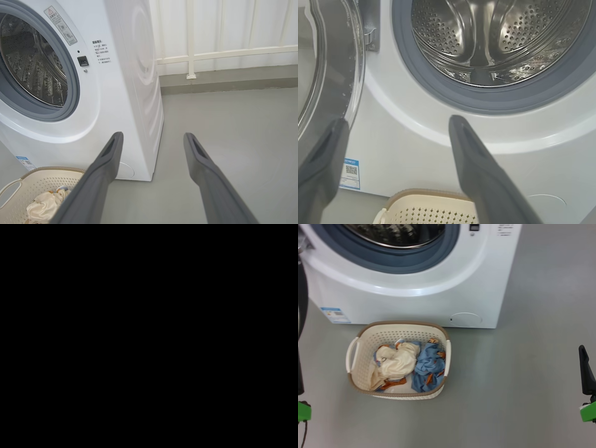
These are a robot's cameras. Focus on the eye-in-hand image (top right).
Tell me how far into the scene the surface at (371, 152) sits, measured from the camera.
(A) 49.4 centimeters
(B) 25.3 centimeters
A
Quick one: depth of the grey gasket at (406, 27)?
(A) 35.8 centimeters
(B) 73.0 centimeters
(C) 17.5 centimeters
A
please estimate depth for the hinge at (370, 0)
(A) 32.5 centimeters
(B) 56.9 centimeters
A
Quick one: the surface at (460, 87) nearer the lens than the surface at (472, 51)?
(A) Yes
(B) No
A
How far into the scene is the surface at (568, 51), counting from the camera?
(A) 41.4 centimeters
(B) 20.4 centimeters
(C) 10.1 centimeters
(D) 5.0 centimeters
A
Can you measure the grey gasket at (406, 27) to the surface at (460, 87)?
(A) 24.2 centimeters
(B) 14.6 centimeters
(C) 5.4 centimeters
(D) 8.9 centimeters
B
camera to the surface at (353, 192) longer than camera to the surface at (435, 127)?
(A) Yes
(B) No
A
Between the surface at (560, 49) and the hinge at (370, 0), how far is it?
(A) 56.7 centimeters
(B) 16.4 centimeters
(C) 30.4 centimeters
C
